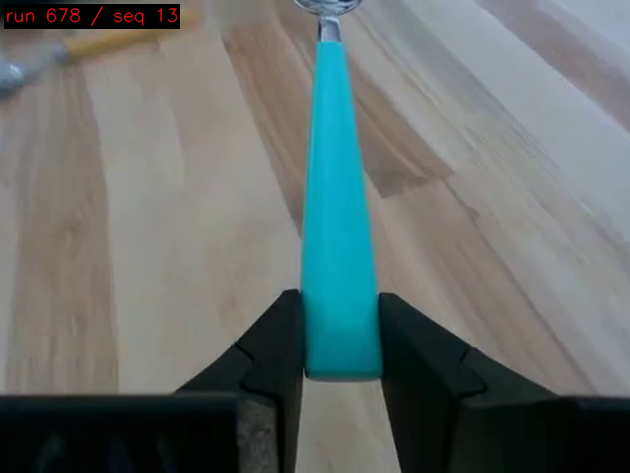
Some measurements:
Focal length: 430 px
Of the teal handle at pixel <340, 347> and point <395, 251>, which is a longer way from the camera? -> Probably point <395, 251>.
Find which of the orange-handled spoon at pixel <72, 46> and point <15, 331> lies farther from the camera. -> The orange-handled spoon at pixel <72, 46> is further away.
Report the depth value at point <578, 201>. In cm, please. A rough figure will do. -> It's 20 cm away.
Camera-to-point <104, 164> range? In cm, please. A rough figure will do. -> Around 23 cm.
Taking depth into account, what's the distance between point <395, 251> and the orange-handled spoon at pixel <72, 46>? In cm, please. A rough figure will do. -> Around 28 cm, point to point.
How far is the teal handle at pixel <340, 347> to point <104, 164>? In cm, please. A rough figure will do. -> Best guess: 20 cm.
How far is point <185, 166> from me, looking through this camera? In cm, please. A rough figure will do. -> Close to 23 cm.
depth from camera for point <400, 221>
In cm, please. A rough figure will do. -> Looks like 20 cm.
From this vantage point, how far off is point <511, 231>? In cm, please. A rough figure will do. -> 19 cm, roughly.
